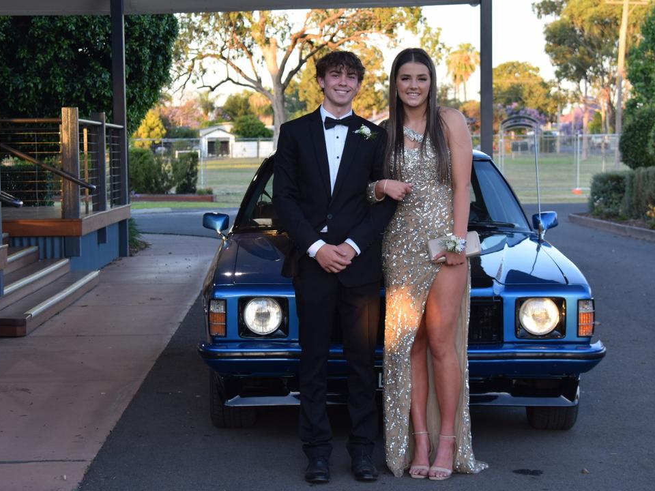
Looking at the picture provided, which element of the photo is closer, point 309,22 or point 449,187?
point 449,187

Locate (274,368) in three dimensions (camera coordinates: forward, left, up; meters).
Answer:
(5.17, 0.26, -0.61)

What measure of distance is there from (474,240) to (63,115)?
25.6ft

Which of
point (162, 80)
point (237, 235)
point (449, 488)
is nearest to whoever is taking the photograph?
point (449, 488)

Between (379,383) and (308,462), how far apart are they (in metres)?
0.52

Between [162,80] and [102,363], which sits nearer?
[102,363]

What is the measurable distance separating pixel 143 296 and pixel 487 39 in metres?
4.91

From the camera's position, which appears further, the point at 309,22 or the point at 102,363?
the point at 309,22

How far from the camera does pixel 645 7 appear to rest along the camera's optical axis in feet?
176

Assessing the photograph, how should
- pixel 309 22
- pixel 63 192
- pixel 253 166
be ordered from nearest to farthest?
pixel 63 192, pixel 309 22, pixel 253 166

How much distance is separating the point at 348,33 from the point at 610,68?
34191 mm

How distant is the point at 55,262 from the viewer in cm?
1116

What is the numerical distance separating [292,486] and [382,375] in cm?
73

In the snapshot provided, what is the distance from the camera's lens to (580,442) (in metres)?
5.55

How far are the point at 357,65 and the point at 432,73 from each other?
0.36 meters

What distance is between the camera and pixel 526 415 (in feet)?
19.8

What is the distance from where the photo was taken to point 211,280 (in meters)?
5.55

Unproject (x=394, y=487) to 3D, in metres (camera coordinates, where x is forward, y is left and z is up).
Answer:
(4.76, -0.30, -1.11)

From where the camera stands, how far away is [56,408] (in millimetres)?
6230

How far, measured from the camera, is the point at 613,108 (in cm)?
6911

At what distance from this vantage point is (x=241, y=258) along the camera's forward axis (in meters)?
5.69

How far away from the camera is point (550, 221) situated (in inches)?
261

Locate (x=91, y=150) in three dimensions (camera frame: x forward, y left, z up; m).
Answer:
(13.67, 3.13, 1.26)
